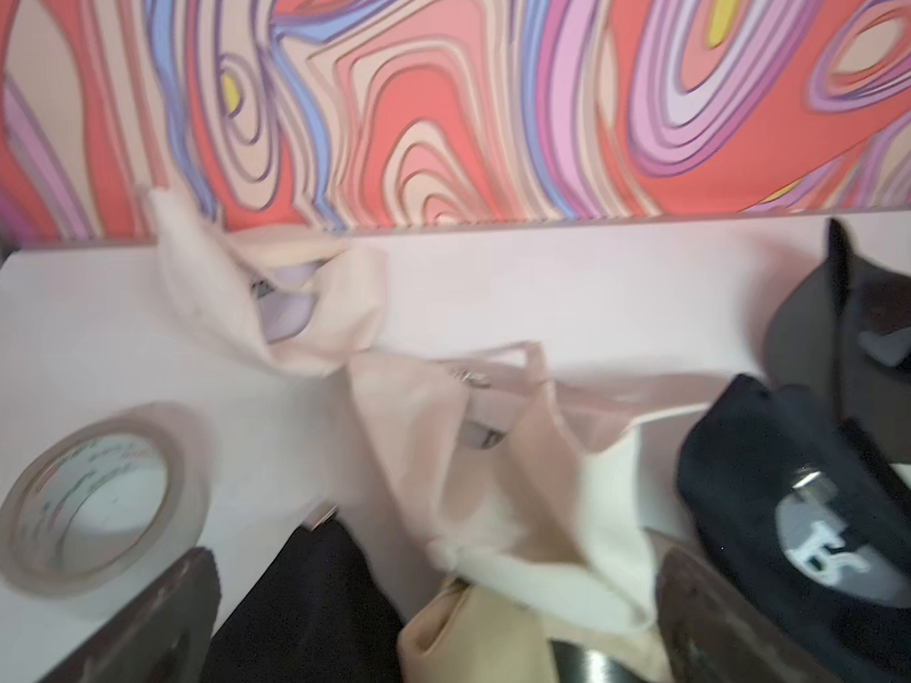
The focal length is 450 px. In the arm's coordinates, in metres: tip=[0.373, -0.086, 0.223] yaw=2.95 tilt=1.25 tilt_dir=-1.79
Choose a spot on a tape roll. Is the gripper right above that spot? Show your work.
Tape roll: at (101, 517)
Spot straight below the gripper: (405, 665)
Error right in the picture ≈ -0.196 m
Error up in the picture ≈ 0.088 m
Picture right, in the arm's axes = (cos(yaw), sin(yaw)) = (cos(2.95), sin(2.95)) = (-0.982, 0.190)
Picture up, in the arm's axes = (-sin(yaw), cos(yaw)) = (-0.190, -0.982)
Move = error right × picture right + error up × picture up = -0.196 × (-0.982, 0.190) + 0.088 × (-0.190, -0.982) = (0.176, -0.124) m
Goal = tip + move = (0.373, -0.086) + (0.176, -0.124) = (0.549, -0.210) m
Distance to move = √(0.176² + (-0.124)²) = 0.215 m
Lined up (within 0.02 m)? 0.215 ≥ 0.02, so no
